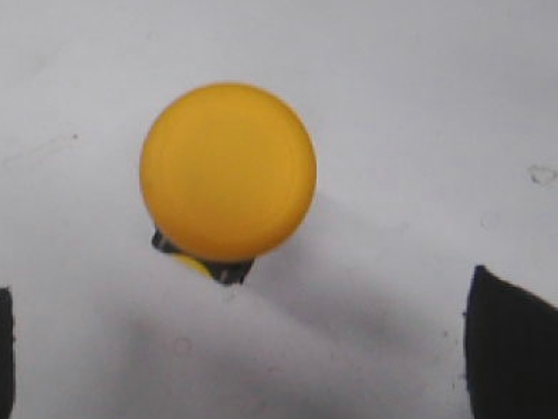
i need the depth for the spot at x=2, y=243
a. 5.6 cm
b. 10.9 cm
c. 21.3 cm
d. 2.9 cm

c

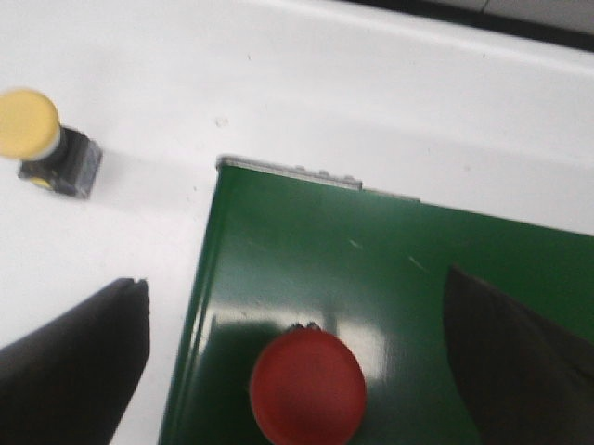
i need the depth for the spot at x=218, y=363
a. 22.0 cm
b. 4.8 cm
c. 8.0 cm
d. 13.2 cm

a

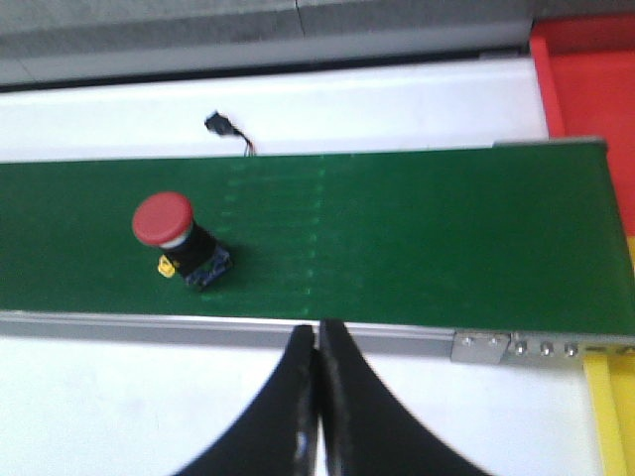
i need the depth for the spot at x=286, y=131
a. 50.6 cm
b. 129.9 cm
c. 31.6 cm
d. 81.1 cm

a

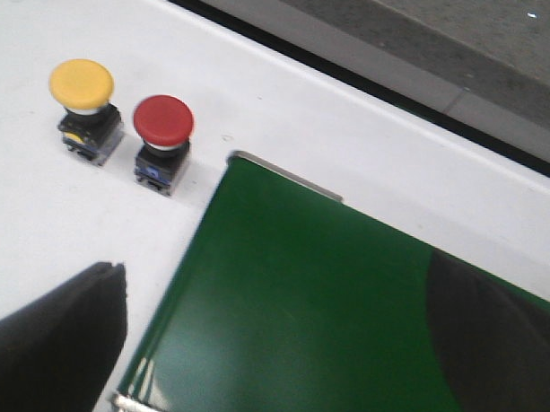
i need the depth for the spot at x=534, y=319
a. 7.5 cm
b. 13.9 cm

a

